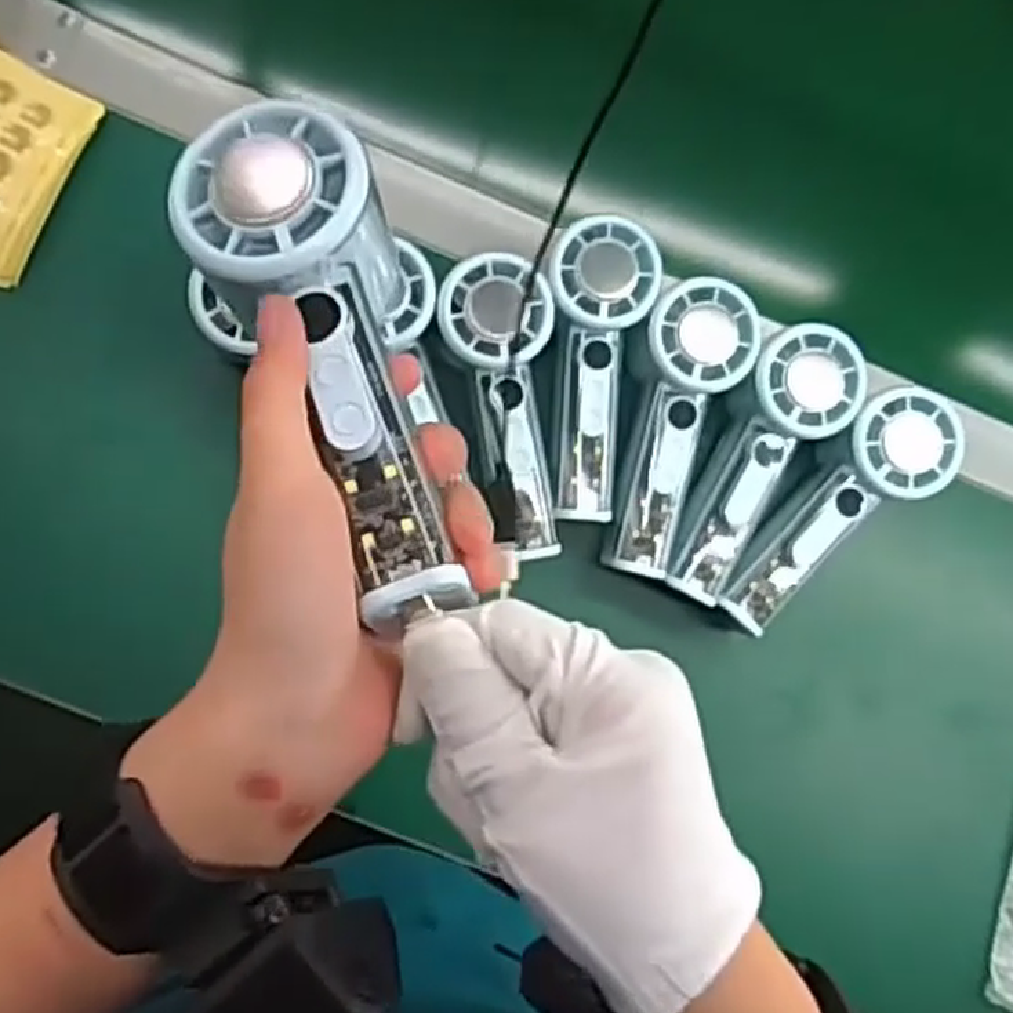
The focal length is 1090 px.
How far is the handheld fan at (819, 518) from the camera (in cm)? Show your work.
Edges: (942, 397), (748, 635)
Physical size ≈ 15.8 cm
Size in pixels = √((942 - 748)² + (635 - 397)²) = 307 px
Distance = focal length × physical size / size in pixels = 1090 × 15.8 / 307 = 56.1 cm
